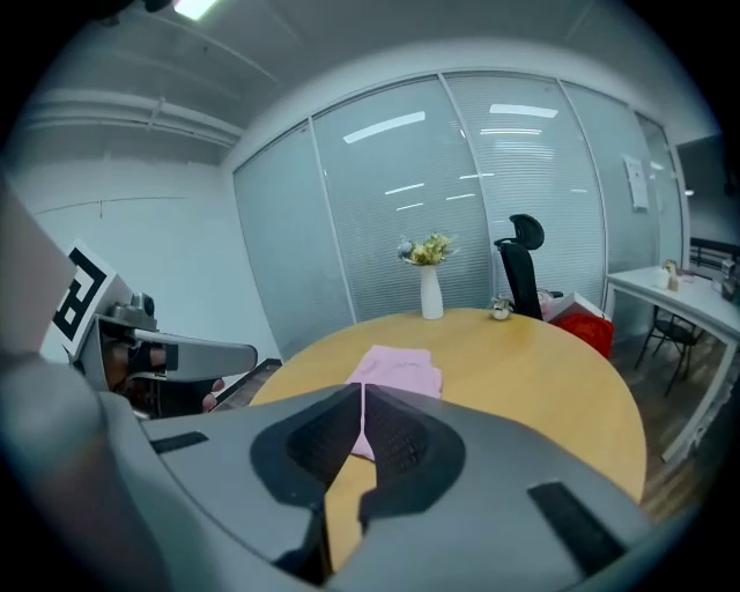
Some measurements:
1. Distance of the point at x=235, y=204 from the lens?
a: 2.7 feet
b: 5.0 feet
b
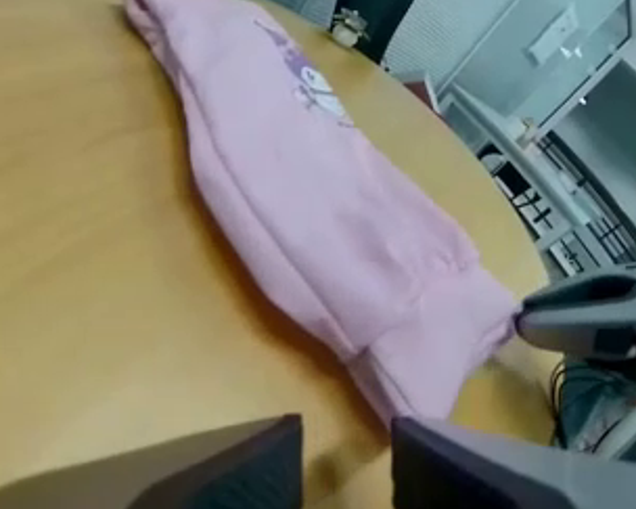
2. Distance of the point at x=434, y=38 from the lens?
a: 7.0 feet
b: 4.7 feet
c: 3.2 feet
b
